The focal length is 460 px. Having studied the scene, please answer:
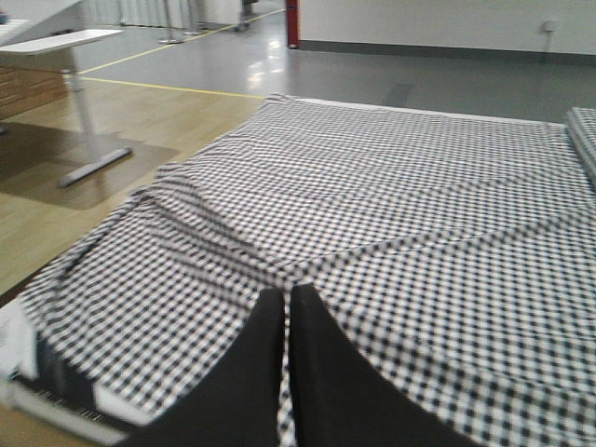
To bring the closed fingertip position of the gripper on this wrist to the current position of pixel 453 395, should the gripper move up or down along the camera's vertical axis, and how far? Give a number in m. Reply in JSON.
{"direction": "down", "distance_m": 0.215}

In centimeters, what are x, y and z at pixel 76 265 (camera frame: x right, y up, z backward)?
(-39.9, -11.4, -86.7)

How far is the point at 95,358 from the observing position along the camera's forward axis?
2.190ft

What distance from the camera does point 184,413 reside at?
2.55 inches

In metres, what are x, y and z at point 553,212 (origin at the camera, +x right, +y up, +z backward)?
(0.576, -0.016, -1.006)

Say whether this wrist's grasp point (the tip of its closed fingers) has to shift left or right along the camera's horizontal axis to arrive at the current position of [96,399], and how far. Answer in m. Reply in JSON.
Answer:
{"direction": "left", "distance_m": 0.262}

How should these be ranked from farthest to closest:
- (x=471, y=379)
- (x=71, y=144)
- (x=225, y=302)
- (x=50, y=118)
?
(x=50, y=118) → (x=71, y=144) → (x=225, y=302) → (x=471, y=379)

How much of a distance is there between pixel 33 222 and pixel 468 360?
6.289ft

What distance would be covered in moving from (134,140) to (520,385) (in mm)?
2653

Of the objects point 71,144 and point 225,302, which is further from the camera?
point 71,144

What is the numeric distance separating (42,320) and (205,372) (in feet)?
0.96

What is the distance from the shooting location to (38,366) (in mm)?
679

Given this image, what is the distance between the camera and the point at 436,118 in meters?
1.55

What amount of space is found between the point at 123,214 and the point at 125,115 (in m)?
2.44

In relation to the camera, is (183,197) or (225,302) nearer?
(225,302)

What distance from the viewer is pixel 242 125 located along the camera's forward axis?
1.52 metres

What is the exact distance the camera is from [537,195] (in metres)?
1.08

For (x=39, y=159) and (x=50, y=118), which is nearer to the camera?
(x=39, y=159)

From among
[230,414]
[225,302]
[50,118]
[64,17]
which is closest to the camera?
[230,414]

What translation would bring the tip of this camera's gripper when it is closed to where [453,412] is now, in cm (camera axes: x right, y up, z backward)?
(20.5, -22.8, -45.7)

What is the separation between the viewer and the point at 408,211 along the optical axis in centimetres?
101.7

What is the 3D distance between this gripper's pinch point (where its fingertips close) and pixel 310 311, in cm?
2.1

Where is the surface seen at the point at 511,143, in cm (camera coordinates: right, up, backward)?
(65.8, 18.2, -136.2)

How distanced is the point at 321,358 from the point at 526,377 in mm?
667

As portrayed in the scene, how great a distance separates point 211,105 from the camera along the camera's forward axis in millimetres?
3446

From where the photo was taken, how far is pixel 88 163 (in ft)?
8.35

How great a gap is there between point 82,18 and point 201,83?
63.73 inches
